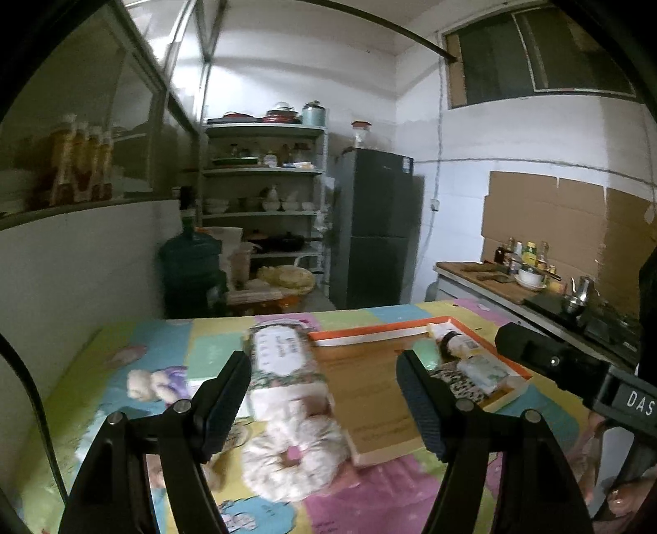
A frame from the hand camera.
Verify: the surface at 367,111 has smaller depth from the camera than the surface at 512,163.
No.
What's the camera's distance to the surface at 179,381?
0.25 m.
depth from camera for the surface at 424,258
2.19 m.
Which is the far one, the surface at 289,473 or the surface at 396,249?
The surface at 396,249.
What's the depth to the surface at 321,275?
2.31 m.
